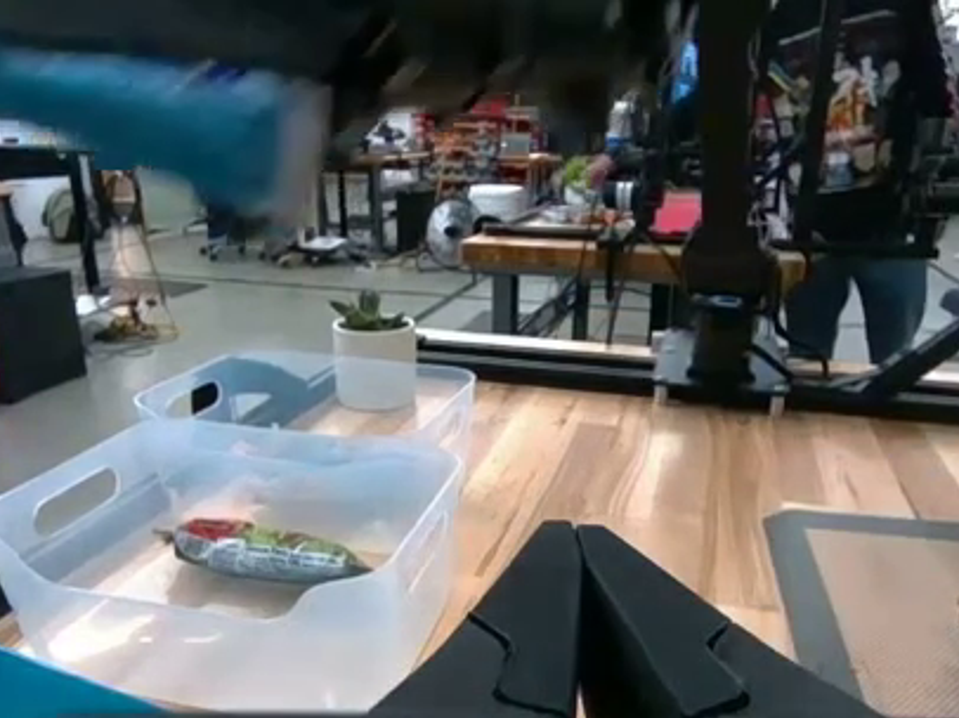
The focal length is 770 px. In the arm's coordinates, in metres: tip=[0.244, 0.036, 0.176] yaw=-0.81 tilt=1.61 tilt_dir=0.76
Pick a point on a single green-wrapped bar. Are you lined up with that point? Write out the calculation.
Single green-wrapped bar: at (265, 551)
Spot straight below the gripper: below the image
Gap right in the image ≈ -0.149 m
Gap up in the image ≈ 0.289 m
Image right, in the arm's axes = (cos(yaw), sin(yaw)) = (cos(-0.81), sin(-0.81)) = (0.689, -0.724)
Image up, in the arm's axes = (-sin(yaw), cos(yaw)) = (0.724, 0.689)
Move = gap right × image right + gap up × image up = -0.149 × (0.689, -0.724) + 0.289 × (0.724, 0.689) = (0.107, 0.307) m
Goal = tip + move = (0.244, 0.036) + (0.107, 0.307) = (0.351, 0.343) m
Length of the move = √(0.107² + 0.307²) = 0.325 m
Lined up (within 0.02 m)? 0.325 ≥ 0.02, so no
